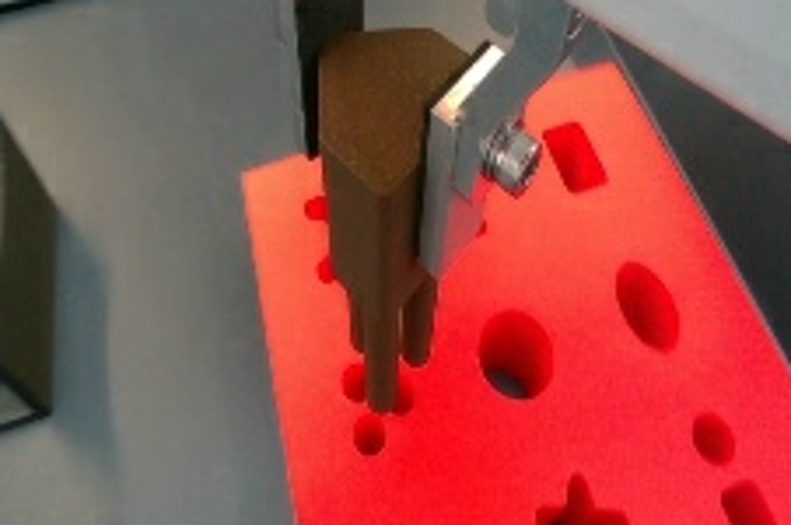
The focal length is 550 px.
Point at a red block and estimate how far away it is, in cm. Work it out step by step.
Position in the image: (603, 386)
Endpoints: (283, 445), (784, 364)
Apparent size = sqrt((784 - 283)**2 + (445 - 364)**2) = 508 px
Physical size ~ 23.0 cm
Depth = focal length * physical size / apparent size = 550 * 23.0 / 508 = 24.9 cm
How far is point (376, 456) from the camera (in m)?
0.24
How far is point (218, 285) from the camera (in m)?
0.34
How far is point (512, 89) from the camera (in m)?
0.10
